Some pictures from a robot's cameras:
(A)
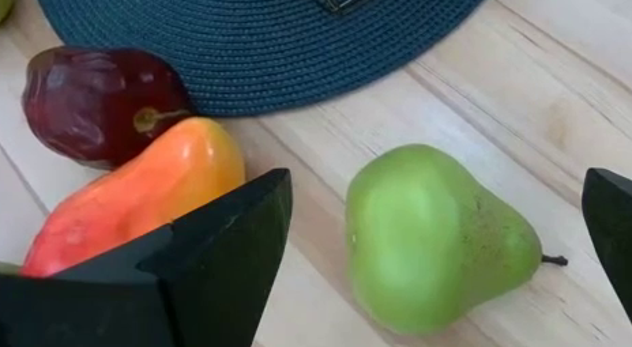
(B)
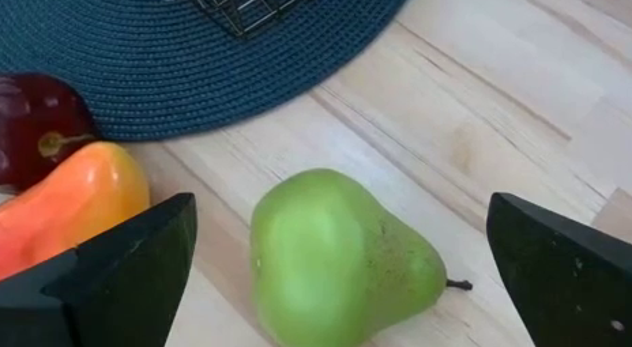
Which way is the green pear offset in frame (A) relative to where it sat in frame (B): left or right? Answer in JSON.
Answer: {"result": "right"}
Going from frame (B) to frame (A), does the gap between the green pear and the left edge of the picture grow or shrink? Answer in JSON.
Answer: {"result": "grow"}
